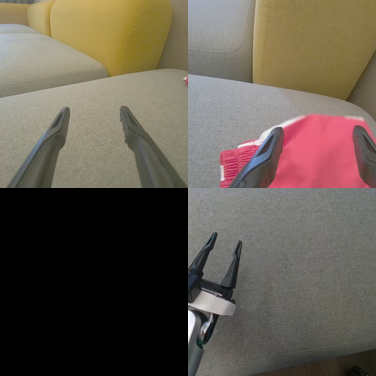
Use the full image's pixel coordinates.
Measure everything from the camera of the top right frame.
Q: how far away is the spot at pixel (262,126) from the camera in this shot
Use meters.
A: roughly 0.291 meters
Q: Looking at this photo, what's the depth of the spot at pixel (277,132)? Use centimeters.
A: roughly 10.1 centimeters
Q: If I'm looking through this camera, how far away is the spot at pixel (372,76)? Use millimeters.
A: roughly 460 millimeters
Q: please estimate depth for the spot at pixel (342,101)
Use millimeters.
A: roughly 440 millimeters
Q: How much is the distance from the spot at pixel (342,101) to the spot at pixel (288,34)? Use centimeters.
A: roughly 20.8 centimeters
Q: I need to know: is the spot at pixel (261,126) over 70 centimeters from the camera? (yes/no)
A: no
